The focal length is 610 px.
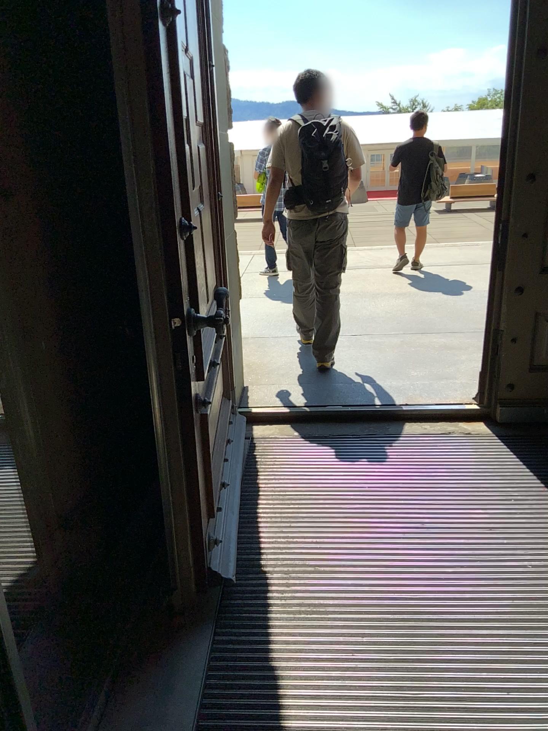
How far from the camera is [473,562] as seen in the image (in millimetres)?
2127

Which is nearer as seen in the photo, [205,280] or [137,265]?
[137,265]

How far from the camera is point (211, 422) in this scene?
6.49 feet

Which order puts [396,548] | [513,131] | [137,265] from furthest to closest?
[513,131] > [396,548] > [137,265]

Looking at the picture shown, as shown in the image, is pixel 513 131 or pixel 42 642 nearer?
pixel 42 642

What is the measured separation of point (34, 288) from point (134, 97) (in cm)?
76

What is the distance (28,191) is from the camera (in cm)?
186

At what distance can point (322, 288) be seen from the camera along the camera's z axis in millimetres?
3918

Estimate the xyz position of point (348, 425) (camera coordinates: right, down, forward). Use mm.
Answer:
(393, 354, 3154)

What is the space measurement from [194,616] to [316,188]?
257 cm

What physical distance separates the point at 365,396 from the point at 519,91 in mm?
1677

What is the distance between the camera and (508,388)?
3.18m

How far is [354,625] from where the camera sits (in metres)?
1.88

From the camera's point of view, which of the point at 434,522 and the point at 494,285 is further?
the point at 494,285

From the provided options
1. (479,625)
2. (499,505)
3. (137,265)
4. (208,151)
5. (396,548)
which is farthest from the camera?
(499,505)

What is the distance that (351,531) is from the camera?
232 centimetres

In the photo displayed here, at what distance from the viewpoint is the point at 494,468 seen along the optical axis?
2727 millimetres

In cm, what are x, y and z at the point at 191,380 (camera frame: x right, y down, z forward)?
(-24, 7, 179)

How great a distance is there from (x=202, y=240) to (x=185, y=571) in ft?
3.33

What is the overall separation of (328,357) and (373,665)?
2377 mm

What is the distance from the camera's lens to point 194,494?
1.86m

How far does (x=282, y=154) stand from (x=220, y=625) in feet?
9.07

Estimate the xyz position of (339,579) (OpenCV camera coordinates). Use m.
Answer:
(0.23, 0.76, 2.07)
